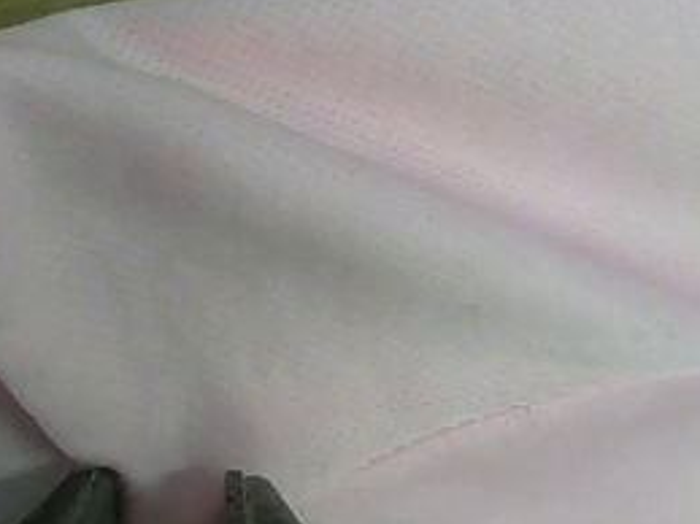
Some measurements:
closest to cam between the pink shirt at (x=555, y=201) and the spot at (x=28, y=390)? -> The spot at (x=28, y=390)
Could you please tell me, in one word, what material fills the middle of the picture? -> Fabric
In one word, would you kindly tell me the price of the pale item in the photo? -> Unknown
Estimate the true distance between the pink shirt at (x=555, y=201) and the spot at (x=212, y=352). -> Approx. 2.2 inches
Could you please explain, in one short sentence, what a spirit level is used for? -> A spirit level is used to check whether a surface is perfectly horizontal or vertical.
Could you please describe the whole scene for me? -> This is a close-up of pale pink, whitish fabric with soft folds, a section of tiny perforations and a seam-like line toward the lower right. Two dark gripper tips show at the bottom left, and a sliver of olive-yellow is visible in the top left corner.
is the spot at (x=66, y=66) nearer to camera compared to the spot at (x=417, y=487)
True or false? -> True
